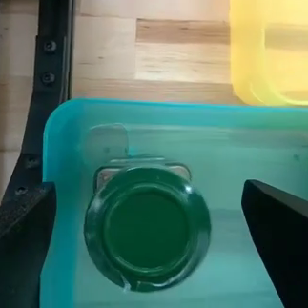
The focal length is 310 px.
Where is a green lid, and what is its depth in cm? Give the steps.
Pixel: (147, 227)
Endpoints: (84, 234), (210, 222)
Size in the image = √((210 − 84)² + (234 − 222)²) = 127 px
True size ≈ 4.5 cm
Distance from the camera = focal length × true size ÷ size in the image = 310 × 4.5 ÷ 127 = 11.0 cm
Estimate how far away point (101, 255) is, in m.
0.109
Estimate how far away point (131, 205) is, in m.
0.108
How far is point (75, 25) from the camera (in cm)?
21.6
